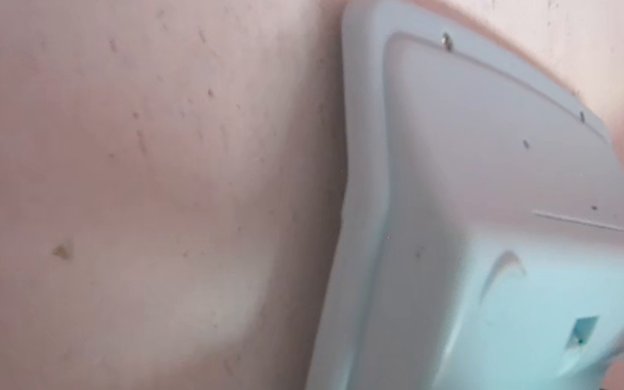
The range from the camera to point (425,39) is 0.10 m.
From where the picture was taken, point (23,175) is about 0.07 m away.
Judging by eye, point (552,28) is 0.15 m from the camera.
A string stretched from point (255,69) to point (23,175) would measure 0.04 m.
Measured from the camera, point (610,296) is 0.12 m away.
Judging by eye, point (130,107) is 0.08 m from the camera.
From the lens, point (255,69) is about 0.09 m away.
From where the picture was taken, point (214,318) is about 0.09 m away.
